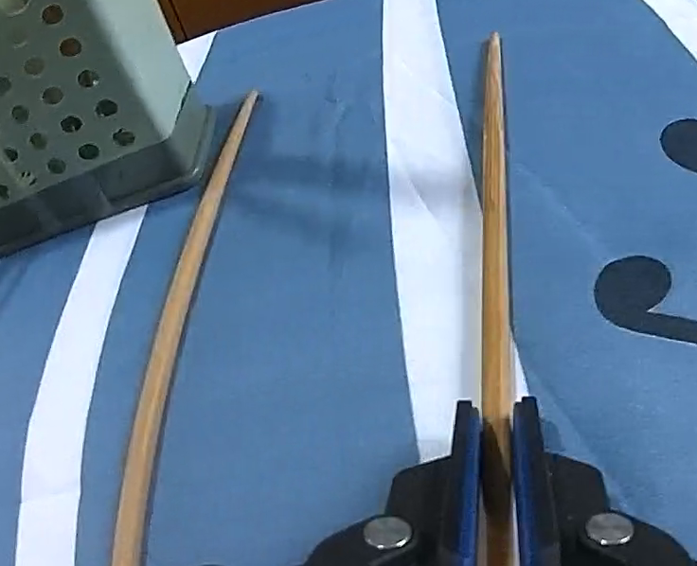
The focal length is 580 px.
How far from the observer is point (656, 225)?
150 millimetres

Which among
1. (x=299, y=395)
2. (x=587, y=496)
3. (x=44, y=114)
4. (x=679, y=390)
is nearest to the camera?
(x=587, y=496)

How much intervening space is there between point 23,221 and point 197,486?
16.6 cm

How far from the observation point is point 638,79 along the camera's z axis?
196mm

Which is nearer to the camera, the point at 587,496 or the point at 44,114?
the point at 587,496

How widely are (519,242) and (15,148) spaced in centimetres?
20.0

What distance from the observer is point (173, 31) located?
4.213ft

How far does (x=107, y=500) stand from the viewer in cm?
15.0

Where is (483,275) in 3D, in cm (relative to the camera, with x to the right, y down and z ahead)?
(3.7, -0.2, 15.6)

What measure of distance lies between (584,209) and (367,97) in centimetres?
10.9

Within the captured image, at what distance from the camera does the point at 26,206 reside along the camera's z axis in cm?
23.3

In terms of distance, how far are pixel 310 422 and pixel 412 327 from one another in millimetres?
37

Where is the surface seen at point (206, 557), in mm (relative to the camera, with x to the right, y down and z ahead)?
(-38, 66, 131)

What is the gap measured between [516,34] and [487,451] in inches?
7.72

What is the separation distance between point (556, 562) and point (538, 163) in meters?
0.143

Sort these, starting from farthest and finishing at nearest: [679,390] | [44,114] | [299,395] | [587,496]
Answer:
[44,114] > [299,395] > [679,390] > [587,496]

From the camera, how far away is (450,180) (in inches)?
7.33

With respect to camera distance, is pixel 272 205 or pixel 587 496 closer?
pixel 587 496

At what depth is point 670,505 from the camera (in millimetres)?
103

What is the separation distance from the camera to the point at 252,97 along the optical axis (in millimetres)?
253

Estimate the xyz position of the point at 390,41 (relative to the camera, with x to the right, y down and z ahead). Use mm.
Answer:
(16, -114, 260)

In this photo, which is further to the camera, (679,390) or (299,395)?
(299,395)

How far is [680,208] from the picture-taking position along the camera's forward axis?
151 millimetres
